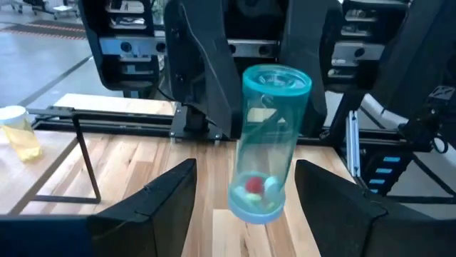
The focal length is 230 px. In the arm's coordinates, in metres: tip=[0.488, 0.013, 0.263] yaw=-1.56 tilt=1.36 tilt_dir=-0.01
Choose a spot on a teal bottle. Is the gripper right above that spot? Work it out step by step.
Teal bottle: pixel (267, 143)
Going straight down, the gripper lands: below the image
Error right in the image ≈ 0.002 m
Error up in the image ≈ -0.012 m (measured in the arm's xy plane; from this camera angle, the point appears above the landing spot)
Image right, in the arm's axes = (cos(yaw), sin(yaw)) = (cos(-1.56), sin(-1.56)) = (0.011, -1.000)
Image up, in the arm's axes = (-sin(yaw), cos(yaw)) = (1.000, 0.011)
Move = error right × image right + error up × image up = 0.002 × (0.011, -1.000) + (-0.012) × (1.000, 0.011) = (-0.012, -0.002) m
Target = tip + move = (0.488, 0.013) + (-0.012, -0.002) = (0.476, 0.011) m
Length of the move = √((-0.012)² + (-0.002)²) = 0.012 m
Lined up (within 0.02 m)? 0.012 < 0.02, so yes
